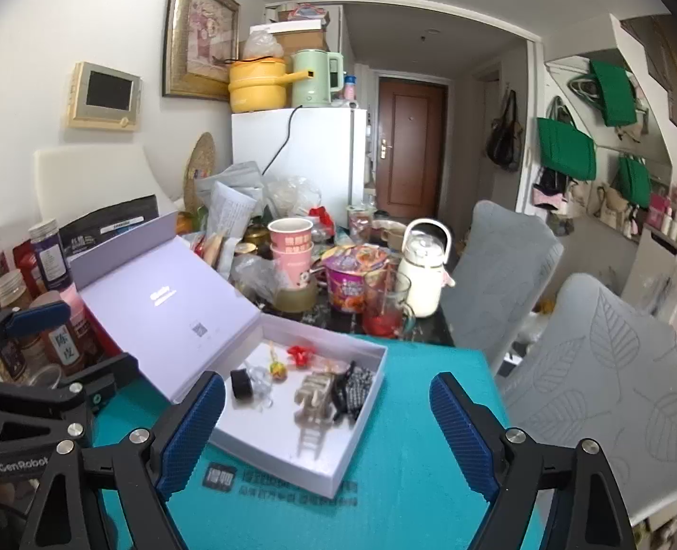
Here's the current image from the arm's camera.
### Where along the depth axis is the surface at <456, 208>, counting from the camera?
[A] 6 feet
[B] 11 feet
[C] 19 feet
B

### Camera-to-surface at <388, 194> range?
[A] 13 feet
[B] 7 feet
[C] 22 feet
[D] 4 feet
A

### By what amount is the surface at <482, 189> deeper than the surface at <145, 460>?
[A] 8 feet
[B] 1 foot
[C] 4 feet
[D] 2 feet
A

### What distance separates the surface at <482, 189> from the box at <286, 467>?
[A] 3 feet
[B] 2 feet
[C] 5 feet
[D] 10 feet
D

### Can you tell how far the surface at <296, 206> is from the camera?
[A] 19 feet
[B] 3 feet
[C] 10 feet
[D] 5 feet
B

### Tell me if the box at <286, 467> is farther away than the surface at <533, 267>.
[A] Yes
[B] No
B

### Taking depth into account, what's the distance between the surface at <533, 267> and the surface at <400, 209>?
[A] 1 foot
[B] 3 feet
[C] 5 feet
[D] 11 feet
D

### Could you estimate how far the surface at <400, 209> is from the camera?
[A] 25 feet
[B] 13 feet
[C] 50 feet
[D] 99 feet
B

